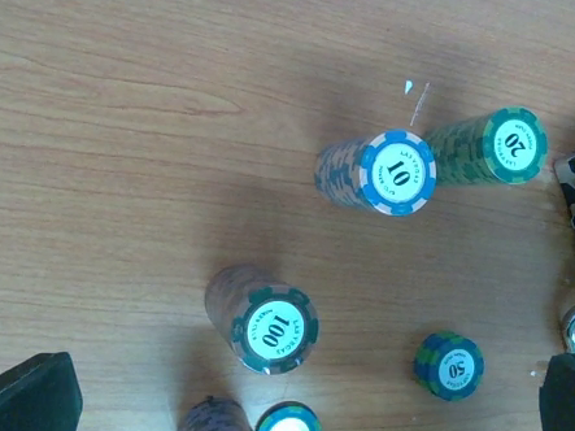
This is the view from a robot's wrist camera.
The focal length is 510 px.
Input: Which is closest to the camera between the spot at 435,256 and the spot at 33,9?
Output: the spot at 33,9
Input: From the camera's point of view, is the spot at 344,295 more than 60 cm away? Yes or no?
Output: no
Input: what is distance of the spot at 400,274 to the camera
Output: 31.3 cm
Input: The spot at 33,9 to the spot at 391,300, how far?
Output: 25.1 cm
